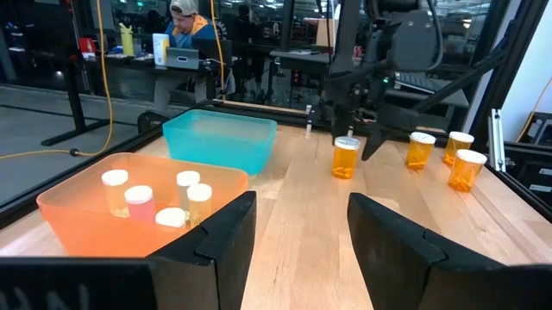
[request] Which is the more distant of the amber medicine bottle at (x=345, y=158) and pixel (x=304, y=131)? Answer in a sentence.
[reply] For the amber medicine bottle at (x=345, y=158) versus pixel (x=304, y=131), the deeper object is pixel (x=304, y=131).
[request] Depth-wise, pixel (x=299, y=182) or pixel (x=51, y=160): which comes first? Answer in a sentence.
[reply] Looking at pixel (x=299, y=182) and pixel (x=51, y=160), what sits nearer the lens is pixel (x=299, y=182).
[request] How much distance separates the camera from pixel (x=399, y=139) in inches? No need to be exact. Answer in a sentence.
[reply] In camera coordinates, pixel (x=399, y=139) has a depth of 28 inches.
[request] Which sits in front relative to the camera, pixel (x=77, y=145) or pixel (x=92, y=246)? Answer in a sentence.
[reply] Of pixel (x=92, y=246) and pixel (x=77, y=145), the one nearer the lens is pixel (x=92, y=246).
